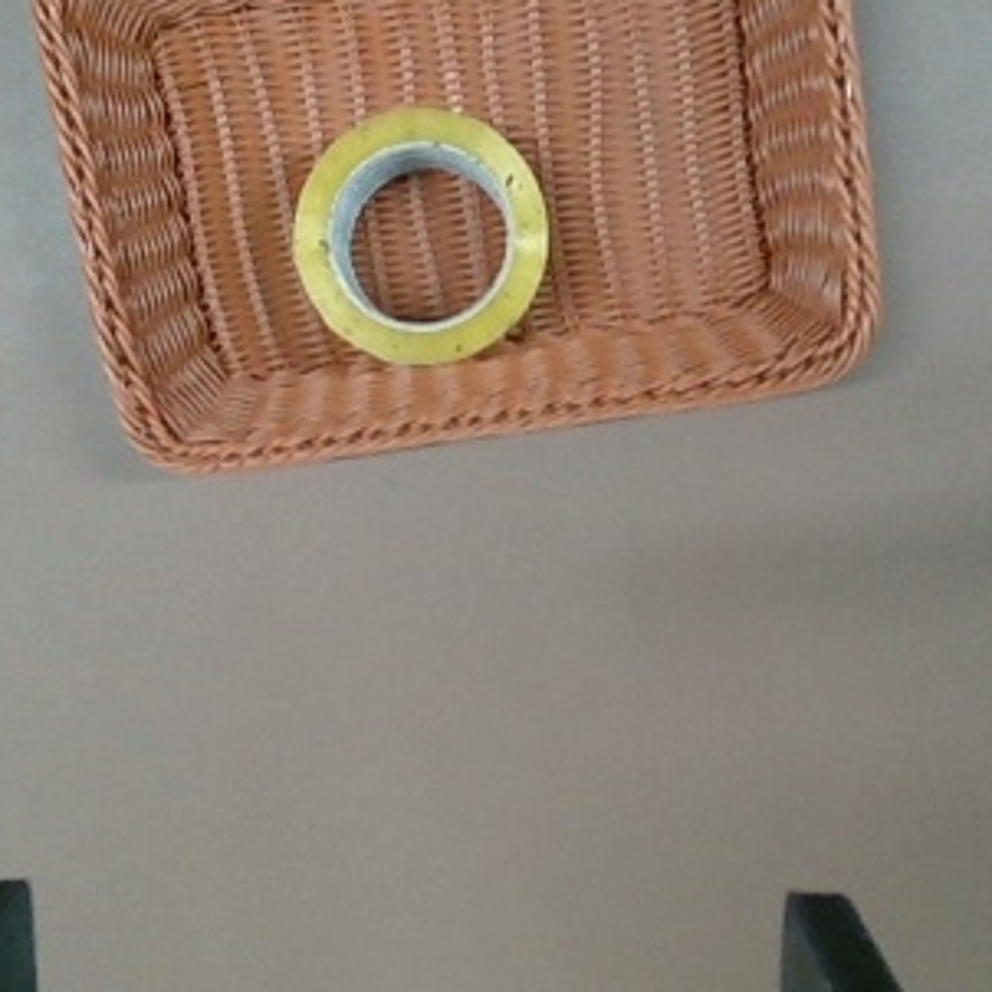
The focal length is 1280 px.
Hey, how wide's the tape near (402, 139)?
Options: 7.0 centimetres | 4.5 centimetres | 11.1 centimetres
11.1 centimetres
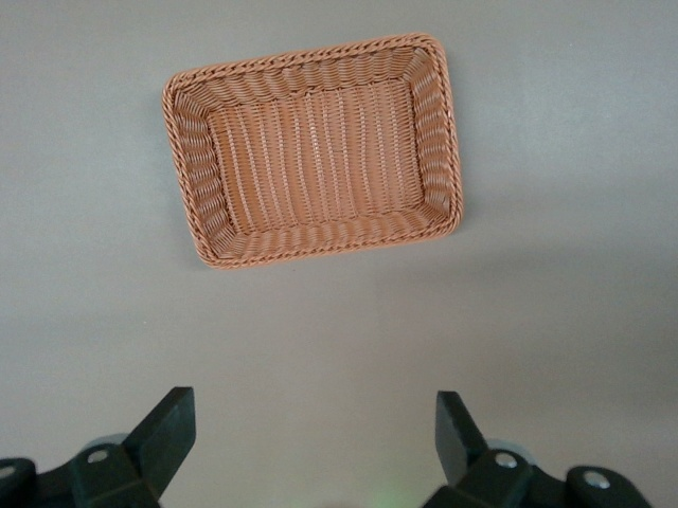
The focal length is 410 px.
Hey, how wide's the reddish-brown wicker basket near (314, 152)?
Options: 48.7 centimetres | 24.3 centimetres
24.3 centimetres
